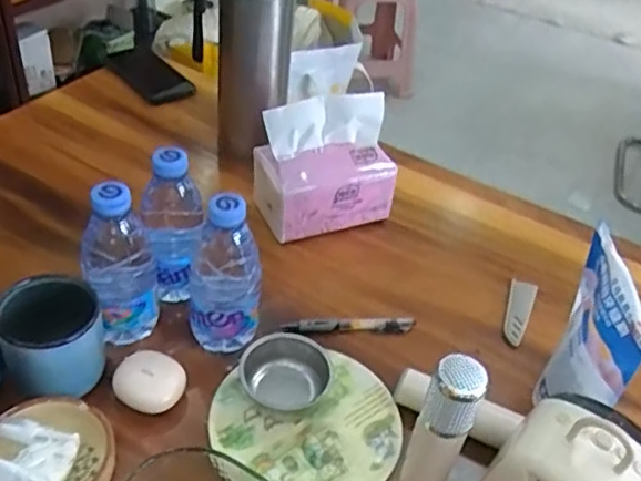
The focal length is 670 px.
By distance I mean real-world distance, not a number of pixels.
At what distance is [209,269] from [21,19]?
66.67 inches

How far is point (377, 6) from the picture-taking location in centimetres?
238.1

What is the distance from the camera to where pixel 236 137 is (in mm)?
877

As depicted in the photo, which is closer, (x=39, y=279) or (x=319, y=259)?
(x=39, y=279)

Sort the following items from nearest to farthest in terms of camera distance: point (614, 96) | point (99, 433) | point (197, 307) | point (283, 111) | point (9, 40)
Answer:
point (99, 433)
point (197, 307)
point (283, 111)
point (9, 40)
point (614, 96)

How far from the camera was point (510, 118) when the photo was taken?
2.558 metres

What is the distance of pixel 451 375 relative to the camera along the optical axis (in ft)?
1.459

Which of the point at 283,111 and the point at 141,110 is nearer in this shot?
the point at 283,111

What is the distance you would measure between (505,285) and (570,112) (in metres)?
1.987

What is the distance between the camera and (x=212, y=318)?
2.004ft

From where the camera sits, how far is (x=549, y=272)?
2.535 feet

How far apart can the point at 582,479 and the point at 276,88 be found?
23.21 inches

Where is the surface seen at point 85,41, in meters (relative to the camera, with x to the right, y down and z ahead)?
(-0.797, -0.676, 2.265)

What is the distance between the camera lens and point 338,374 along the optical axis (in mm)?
627

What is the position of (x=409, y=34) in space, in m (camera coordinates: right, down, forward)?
(0.325, -0.748, 2.426)

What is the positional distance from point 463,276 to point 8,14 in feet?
5.556

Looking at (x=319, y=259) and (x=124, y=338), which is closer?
(x=124, y=338)

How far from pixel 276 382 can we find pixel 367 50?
7.300 feet

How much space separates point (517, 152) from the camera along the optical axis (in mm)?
2474

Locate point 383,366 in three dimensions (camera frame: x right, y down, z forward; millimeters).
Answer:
(64, 128, 677)

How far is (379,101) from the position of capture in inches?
29.10

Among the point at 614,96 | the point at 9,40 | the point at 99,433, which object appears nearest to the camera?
the point at 99,433

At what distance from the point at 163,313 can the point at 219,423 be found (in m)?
0.153
